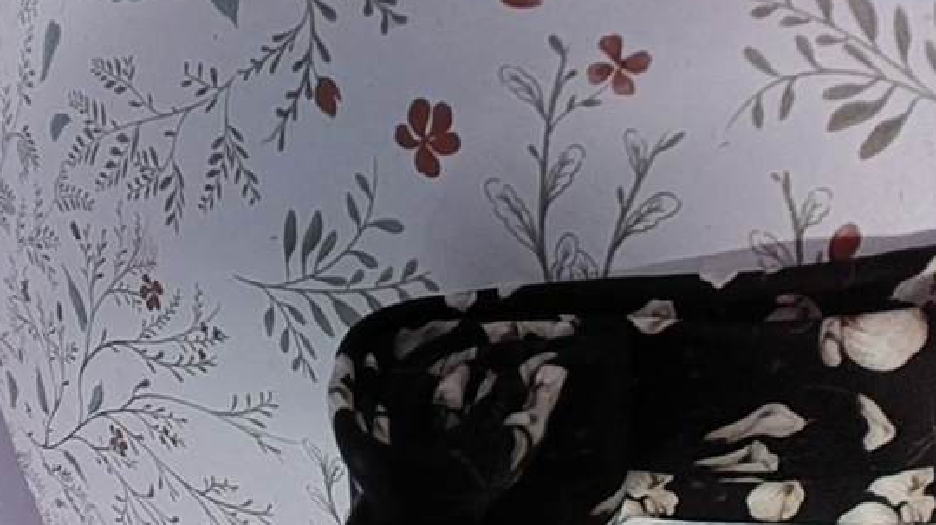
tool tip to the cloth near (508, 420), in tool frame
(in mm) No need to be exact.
right: 12, up: 22, forward: 2

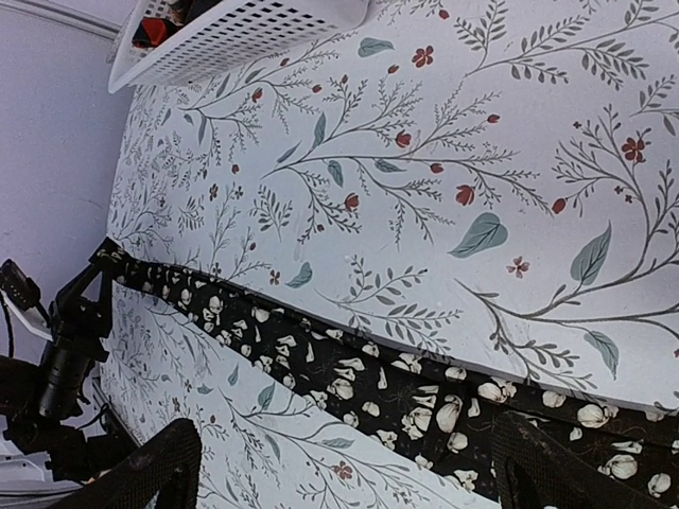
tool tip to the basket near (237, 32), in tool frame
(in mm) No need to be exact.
left: 79, up: 139, forward: 218

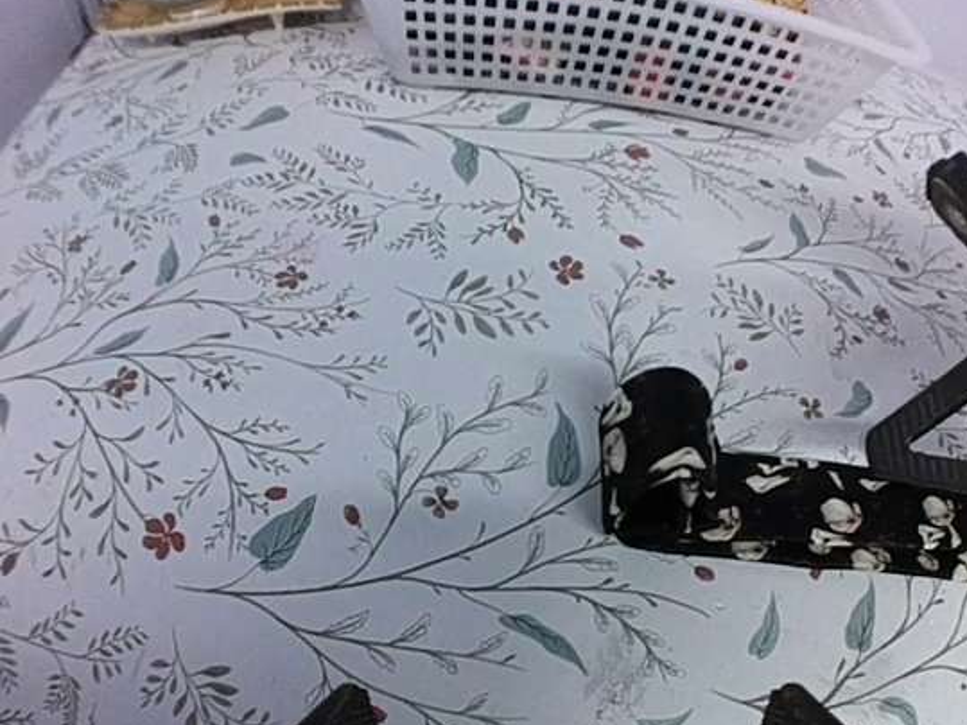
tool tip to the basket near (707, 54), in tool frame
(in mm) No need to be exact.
right: 74, up: 137, forward: 283

